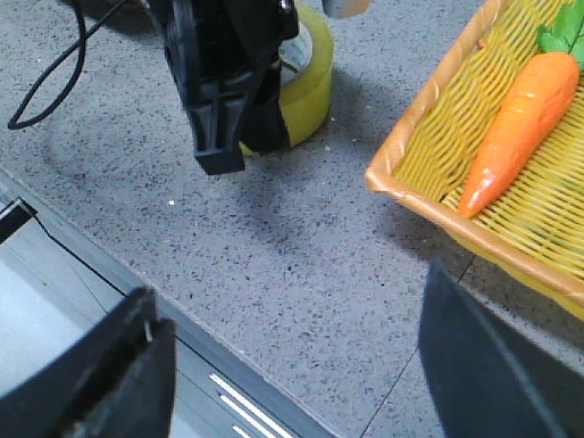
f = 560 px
- the yellow basket at pixel (566, 231) distance from viewpoint: 13 inches
- gripper approach distance the toy carrot: 10 inches
- the toy carrot left-right relation to gripper: right
- side offset from the gripper to the yellow basket at pixel (566, 231): 7 inches right
